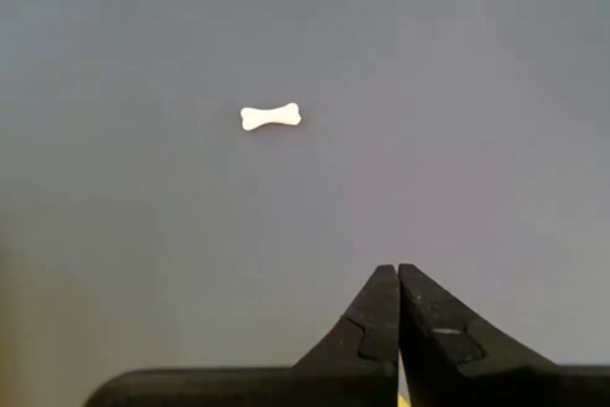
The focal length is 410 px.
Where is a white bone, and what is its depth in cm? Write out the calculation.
Position in the image: (284, 116)
Edge pixels: (242, 120), (299, 113)
Size in pixels = √((299 − 242)² + (120 − 113)²) = 57 px
Real size ≈ 2.5 cm
Depth = focal length × real size / size in pixels = 410 × 2.5 / 57 = 18.0 cm
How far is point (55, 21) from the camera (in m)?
0.157
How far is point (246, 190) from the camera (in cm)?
18.0
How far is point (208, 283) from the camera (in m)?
0.181
